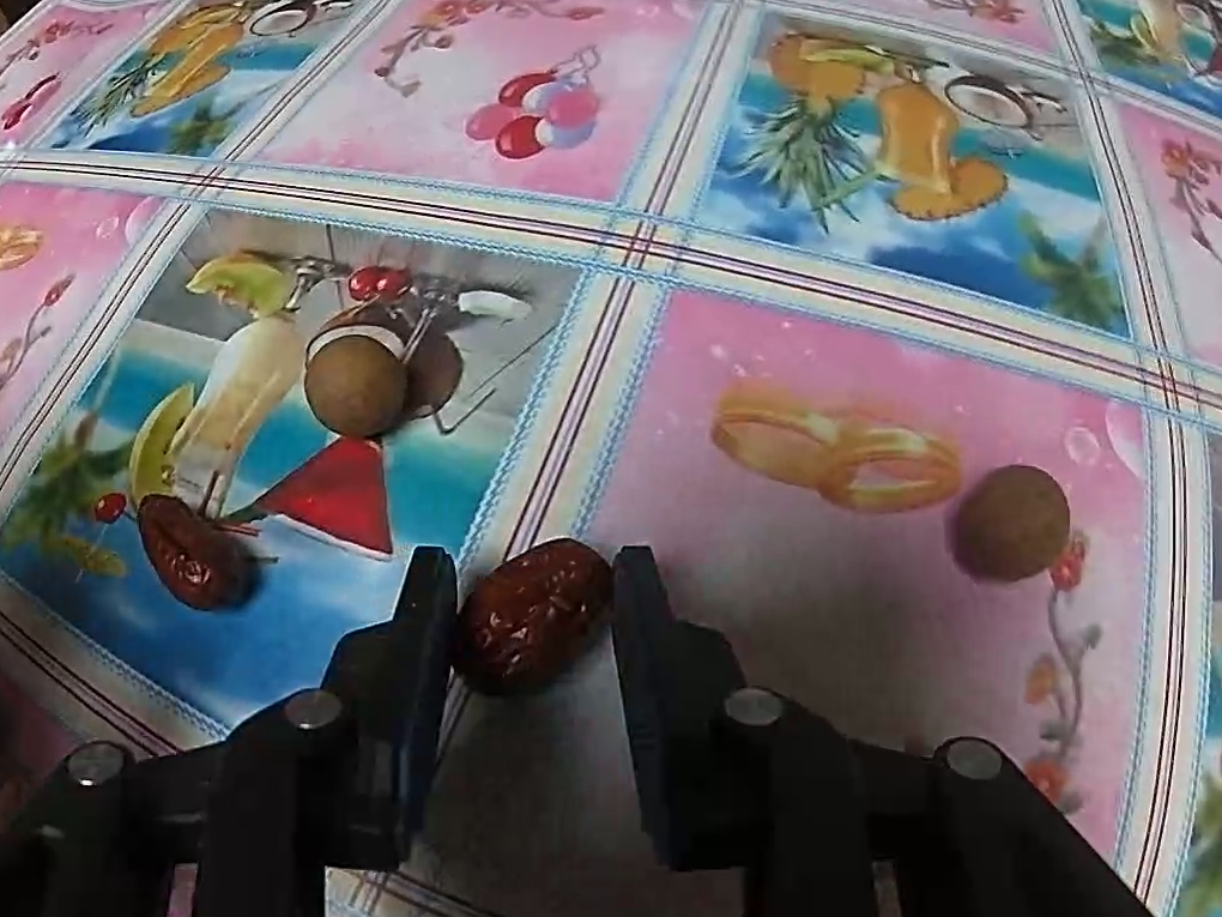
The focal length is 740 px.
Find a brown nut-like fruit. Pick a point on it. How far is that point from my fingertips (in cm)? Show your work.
Where the fingertips would meet: pixel (538, 579), depth ≈ 12.9 cm
Brown nut-like fruit: pixel (530, 617), depth ≈ 11.3 cm
Ahead = object depth - fingertip depth = 11.3 - 12.9 = -1.6 cm
Right of the fingertips ≈ -0.1 cm
Down from the fingertips ≈ 0.2 cm
Straight-line distance = √(ahead² + right² + down²) = √((-1.6)² + (-0.1)² + 0.2²) = 1.6 cm
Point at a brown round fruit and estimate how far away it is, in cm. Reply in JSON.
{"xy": [1016, 520], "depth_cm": 10.5}
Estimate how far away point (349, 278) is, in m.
0.18
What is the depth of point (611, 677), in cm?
11.9
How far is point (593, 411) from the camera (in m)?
0.15
